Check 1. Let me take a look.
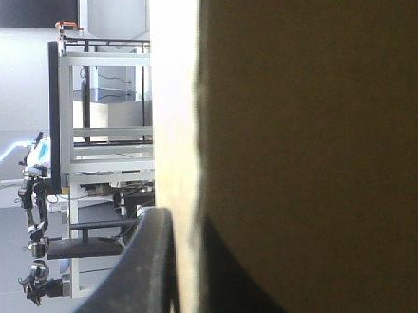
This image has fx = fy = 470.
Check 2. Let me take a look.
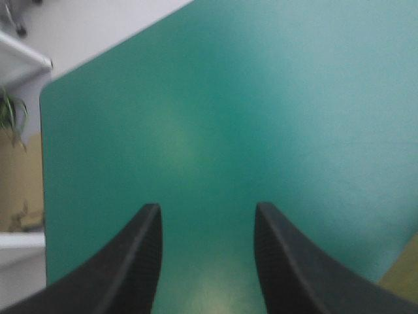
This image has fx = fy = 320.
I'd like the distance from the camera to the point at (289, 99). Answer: I'd estimate 0.42 m.
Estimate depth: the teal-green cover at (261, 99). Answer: Looks like 0.43 m.
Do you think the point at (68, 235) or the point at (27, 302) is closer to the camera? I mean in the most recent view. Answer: Going with the point at (27, 302).
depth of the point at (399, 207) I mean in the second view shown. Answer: The camera is 0.34 m from the point at (399, 207).
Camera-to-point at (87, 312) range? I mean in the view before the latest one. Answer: It's roughly 0.07 m from the lens.
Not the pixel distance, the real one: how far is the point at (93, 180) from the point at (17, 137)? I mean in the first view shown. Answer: Roughly 2.16 m in a straight line.
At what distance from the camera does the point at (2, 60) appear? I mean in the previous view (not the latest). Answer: Estimated at 4.99 m.
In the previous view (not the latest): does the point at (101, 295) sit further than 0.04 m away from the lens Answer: Yes.
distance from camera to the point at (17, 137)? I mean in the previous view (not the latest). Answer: I'd say 5.16 m.
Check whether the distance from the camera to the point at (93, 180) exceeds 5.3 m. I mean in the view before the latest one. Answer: No.
